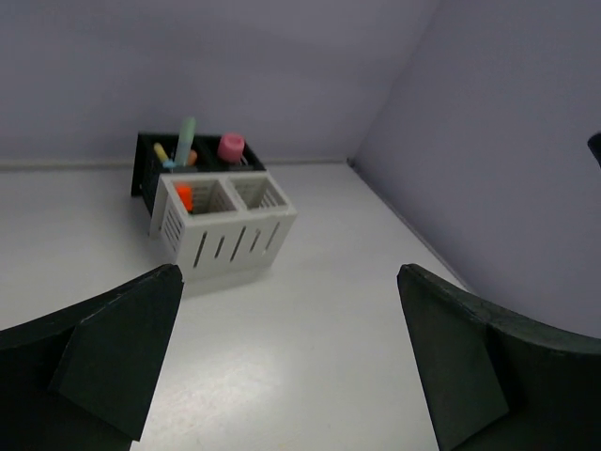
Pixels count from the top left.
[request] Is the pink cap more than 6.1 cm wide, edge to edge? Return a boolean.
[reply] false
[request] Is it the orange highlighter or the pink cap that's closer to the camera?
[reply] the orange highlighter
